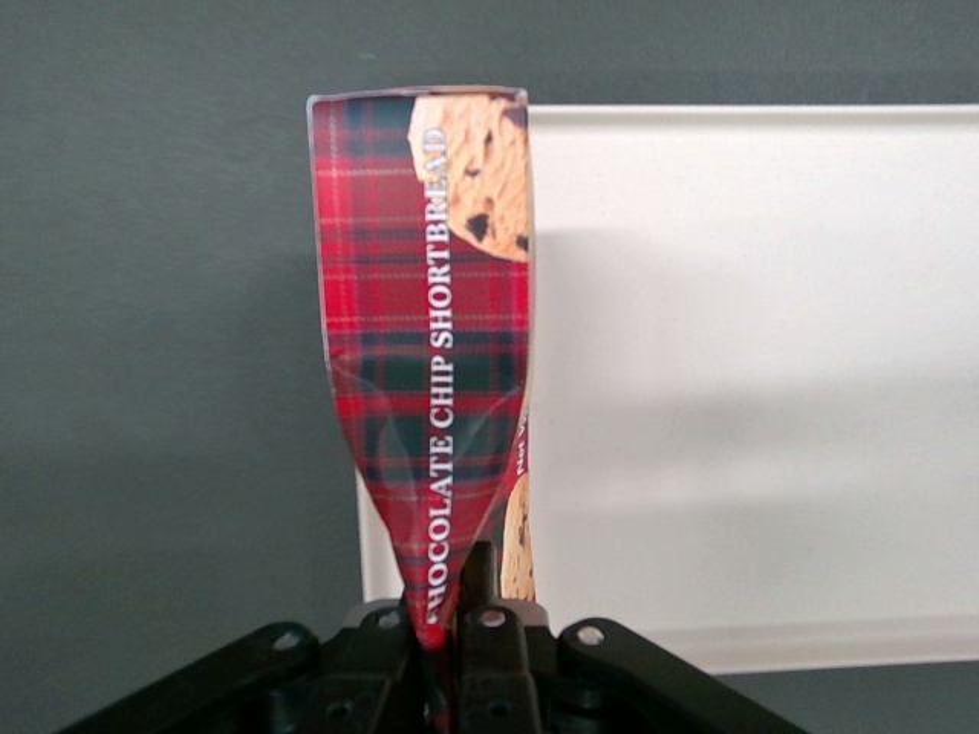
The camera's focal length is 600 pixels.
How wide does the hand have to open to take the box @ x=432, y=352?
3.6 centimeters
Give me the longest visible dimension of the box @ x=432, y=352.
9.9 centimeters
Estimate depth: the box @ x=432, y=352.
10.8 centimeters
